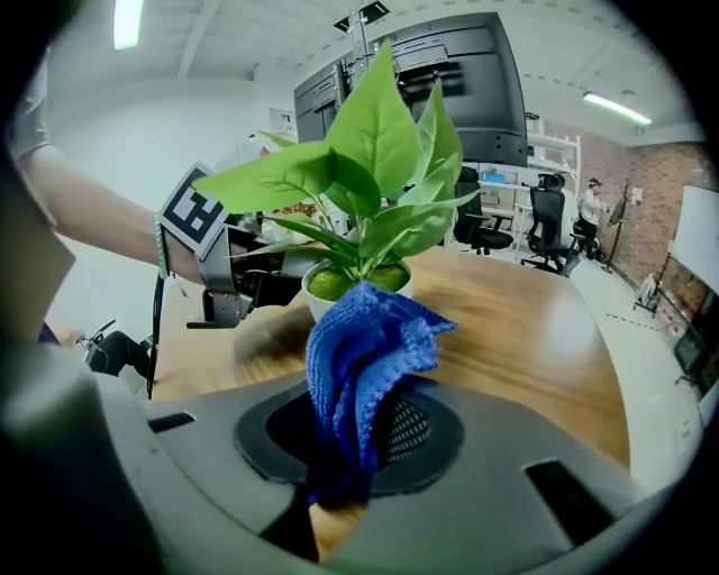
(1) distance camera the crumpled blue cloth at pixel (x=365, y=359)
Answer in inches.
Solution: 3.3 inches
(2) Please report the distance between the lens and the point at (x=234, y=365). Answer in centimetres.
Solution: 16.0 centimetres
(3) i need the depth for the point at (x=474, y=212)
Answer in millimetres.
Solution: 1451 millimetres
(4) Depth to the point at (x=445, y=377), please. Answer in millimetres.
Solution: 131 millimetres
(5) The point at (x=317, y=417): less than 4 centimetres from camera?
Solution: no
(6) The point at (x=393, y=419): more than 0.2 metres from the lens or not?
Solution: no
